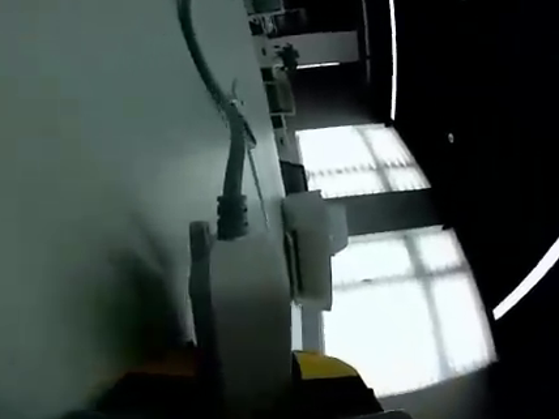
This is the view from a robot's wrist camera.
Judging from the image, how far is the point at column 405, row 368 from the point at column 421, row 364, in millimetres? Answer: 167mm
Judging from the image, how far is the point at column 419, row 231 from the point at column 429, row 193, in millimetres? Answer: 668mm
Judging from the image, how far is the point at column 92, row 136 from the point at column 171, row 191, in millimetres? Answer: 56mm
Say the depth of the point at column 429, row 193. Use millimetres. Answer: 3311mm
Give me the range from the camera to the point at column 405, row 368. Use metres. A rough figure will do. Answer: 2.03m
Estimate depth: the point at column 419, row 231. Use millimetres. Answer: 2978mm
